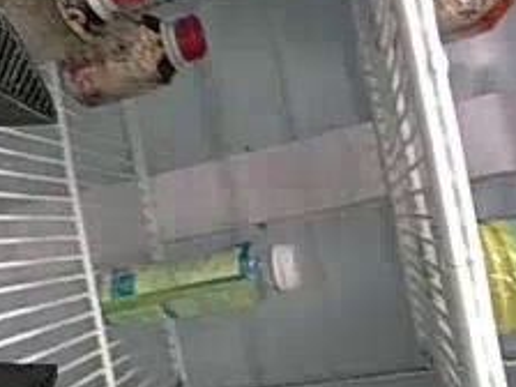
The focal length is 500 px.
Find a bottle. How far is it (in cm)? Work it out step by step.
Pixel: (118, 65)
Opposite edges: (62, 78), (204, 30)
Apparent size = sqrt((204 - 62)^2 + (78 - 30)^2) = 150 px
Actual size: about 13.6 cm
Distance from the camera = focal length * actual size / apparent size = 500 * 13.6 / 150 = 45.3 cm
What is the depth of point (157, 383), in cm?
58.7
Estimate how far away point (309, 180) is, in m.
0.564
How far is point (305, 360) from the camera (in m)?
0.580
